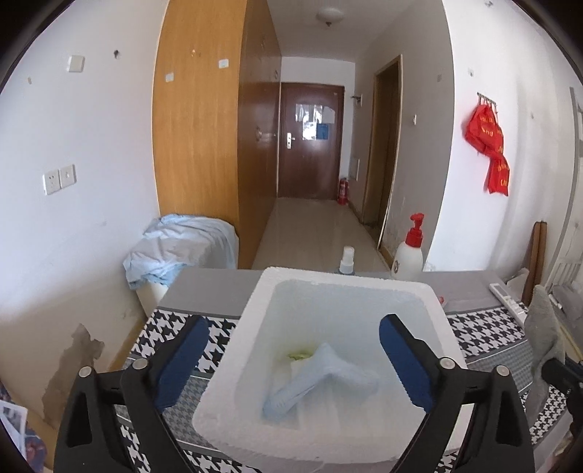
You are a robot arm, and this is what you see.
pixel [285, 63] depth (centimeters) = 266.9
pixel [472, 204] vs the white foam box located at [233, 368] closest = white foam box located at [233, 368]
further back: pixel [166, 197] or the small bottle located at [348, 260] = pixel [166, 197]
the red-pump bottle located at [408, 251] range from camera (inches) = 12.6
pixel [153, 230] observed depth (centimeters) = 119.8
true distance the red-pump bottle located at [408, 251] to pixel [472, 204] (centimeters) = 135.2
